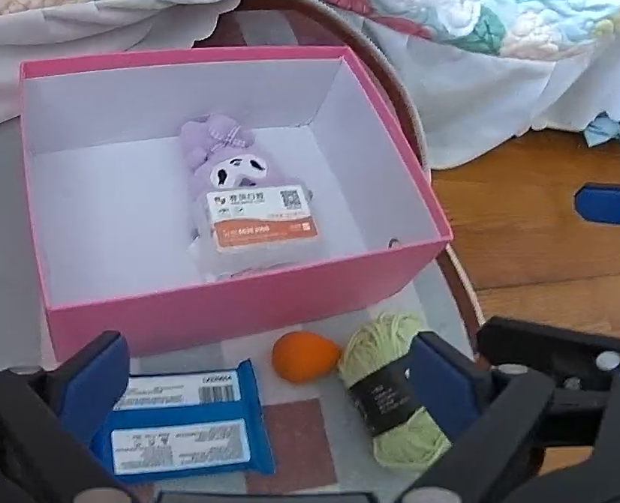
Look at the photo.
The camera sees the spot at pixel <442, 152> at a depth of 24 in.
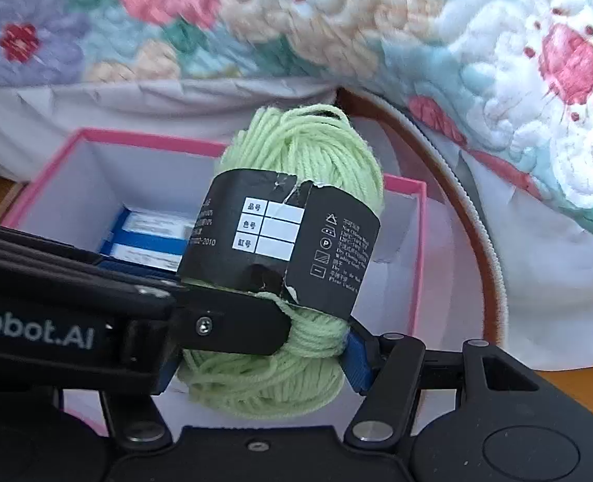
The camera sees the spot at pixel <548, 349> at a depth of 11 in.
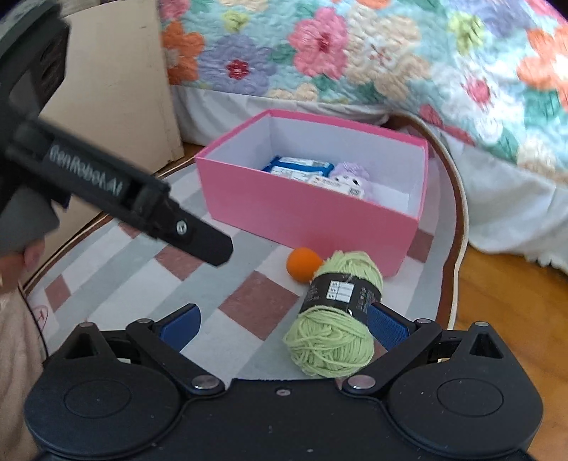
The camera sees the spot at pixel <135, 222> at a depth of 4 in.
